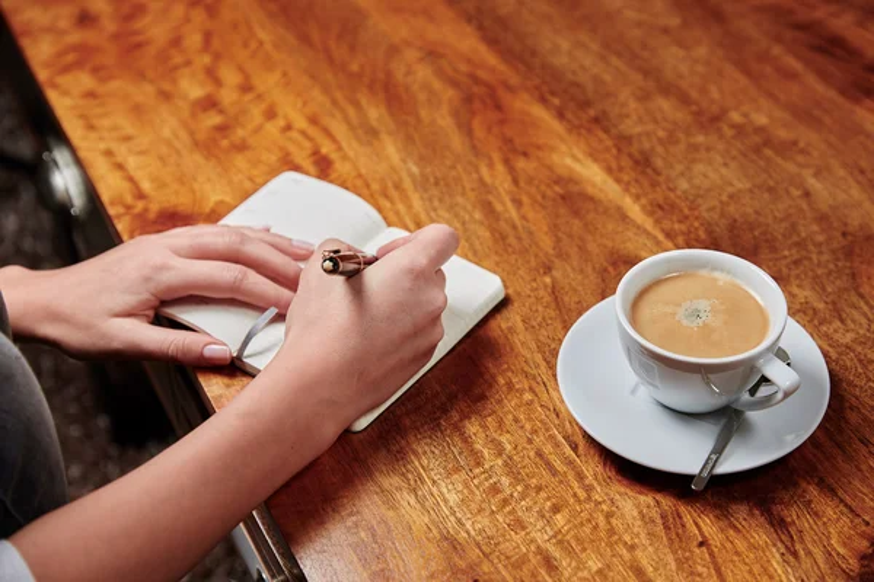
the gold pen near (345, 262) width, estimated - 0.5 in
the open notebook near (319, 224) span across - 6.2 in
the white coffee cup near (707, 371) breadth - 3.5 in
max dimension of the white saucer near (669, 428) - 5.6 in
